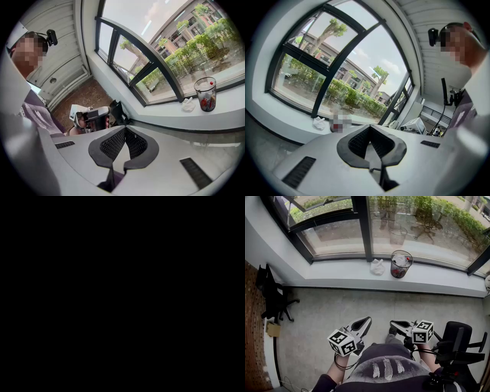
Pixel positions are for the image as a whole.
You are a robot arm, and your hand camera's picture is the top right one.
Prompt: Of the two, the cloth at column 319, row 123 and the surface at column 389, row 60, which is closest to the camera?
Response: the cloth at column 319, row 123

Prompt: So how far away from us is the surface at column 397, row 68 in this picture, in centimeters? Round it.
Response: 131cm

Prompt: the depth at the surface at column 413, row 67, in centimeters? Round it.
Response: 132cm

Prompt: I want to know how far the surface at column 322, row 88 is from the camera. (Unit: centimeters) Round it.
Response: 57cm

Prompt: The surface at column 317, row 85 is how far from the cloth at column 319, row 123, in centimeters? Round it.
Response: 49cm

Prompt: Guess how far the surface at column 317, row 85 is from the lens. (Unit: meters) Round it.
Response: 0.59m

